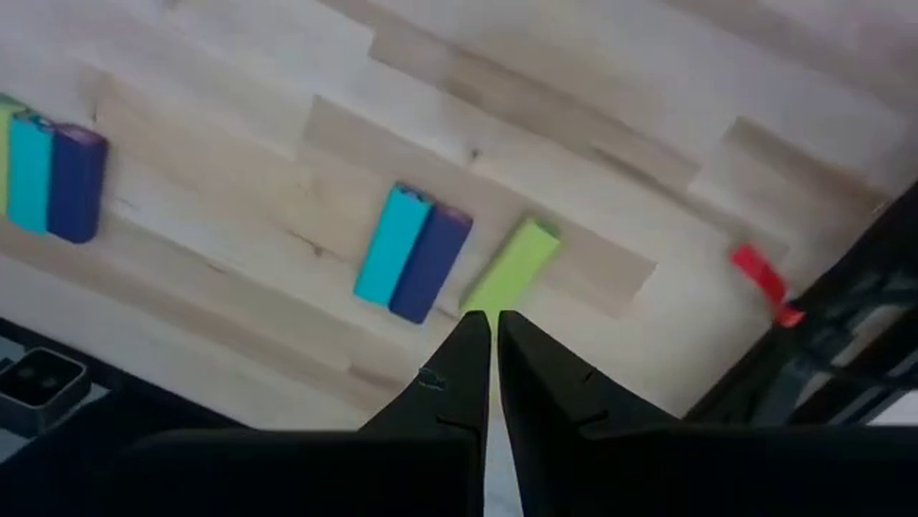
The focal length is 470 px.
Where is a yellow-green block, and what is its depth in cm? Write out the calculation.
Position in the image: (527, 252)
Edges: (495, 260), (528, 285)
Apparent size = √((528 − 495)² + (285 − 260)²) = 41 px
Physical size ≈ 2.5 cm
Depth = focal length × physical size ÷ apparent size = 470 × 2.5 ÷ 41 = 28.7 cm
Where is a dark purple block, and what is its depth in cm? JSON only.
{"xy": [81, 148], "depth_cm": 27.6}
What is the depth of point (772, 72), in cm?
22.2
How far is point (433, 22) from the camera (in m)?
0.233
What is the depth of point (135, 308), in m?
0.343
